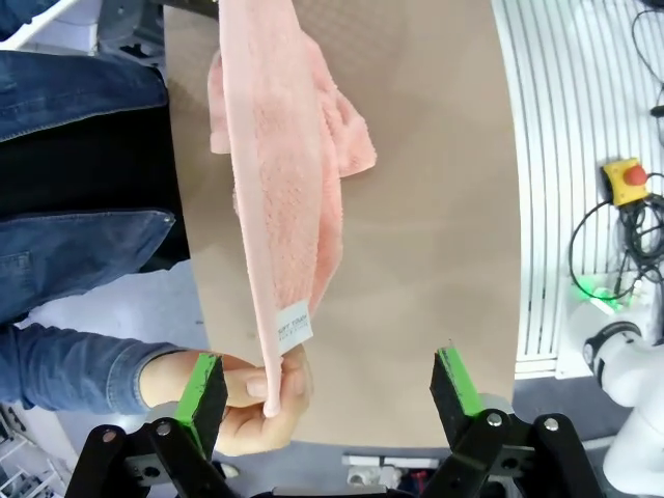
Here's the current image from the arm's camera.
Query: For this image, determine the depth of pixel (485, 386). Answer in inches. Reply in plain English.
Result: Measured from the camera, pixel (485, 386) is 24.5 inches away.
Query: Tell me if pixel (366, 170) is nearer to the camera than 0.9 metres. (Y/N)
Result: Y
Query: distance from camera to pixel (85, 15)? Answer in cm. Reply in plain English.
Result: The camera sees pixel (85, 15) at a depth of 147.6 centimetres.
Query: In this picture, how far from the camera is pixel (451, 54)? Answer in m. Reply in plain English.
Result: The distance from the camera to pixel (451, 54) is 0.507 metres.
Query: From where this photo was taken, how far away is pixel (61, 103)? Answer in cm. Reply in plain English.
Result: The depth of pixel (61, 103) is 40.3 centimetres.
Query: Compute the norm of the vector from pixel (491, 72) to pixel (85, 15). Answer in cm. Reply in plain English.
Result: Taking depth into account, pixel (491, 72) and pixel (85, 15) are 218.7 centimetres apart.
